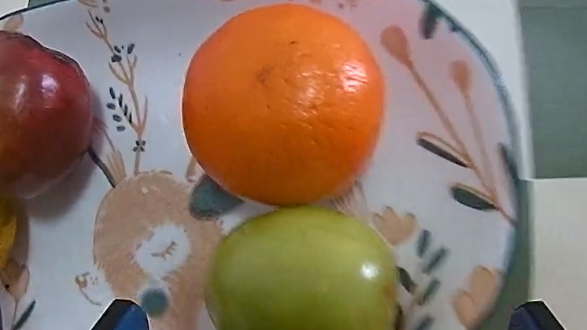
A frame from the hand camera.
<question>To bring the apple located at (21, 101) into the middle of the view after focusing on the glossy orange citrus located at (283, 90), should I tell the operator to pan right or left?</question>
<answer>left</answer>
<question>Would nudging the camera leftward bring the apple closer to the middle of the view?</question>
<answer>yes</answer>
